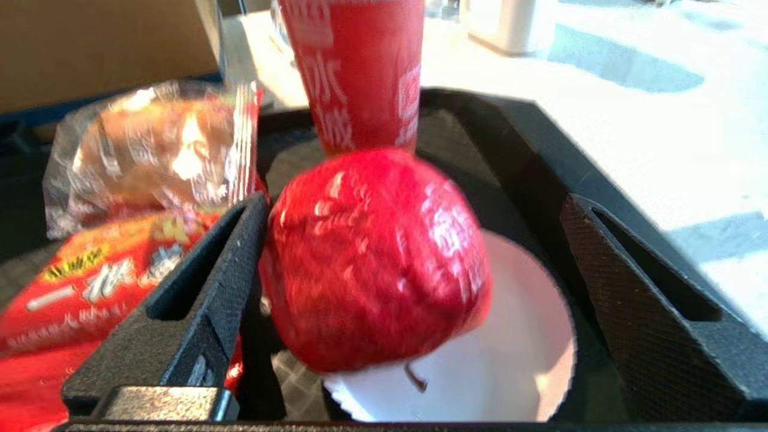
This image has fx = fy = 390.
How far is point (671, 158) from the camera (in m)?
0.264
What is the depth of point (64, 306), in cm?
13.9
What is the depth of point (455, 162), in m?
0.268
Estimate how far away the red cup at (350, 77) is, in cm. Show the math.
Real size: about 6.2 cm
Endpoints: (301, 77), (420, 77)
Apparent size = 420 - 301 = 119 px
Depth = focal length * real size / apparent size = 390 * 6.2 / 119 = 20.3 cm
